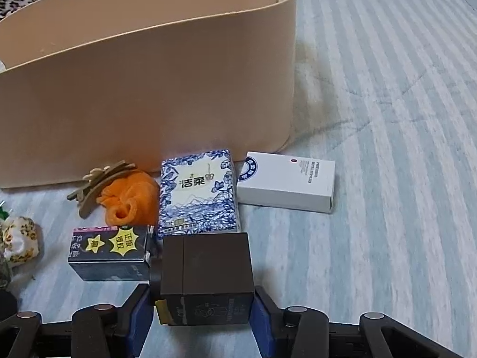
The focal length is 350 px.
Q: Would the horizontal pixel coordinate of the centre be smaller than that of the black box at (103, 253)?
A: No
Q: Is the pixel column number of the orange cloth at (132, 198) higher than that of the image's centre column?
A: No
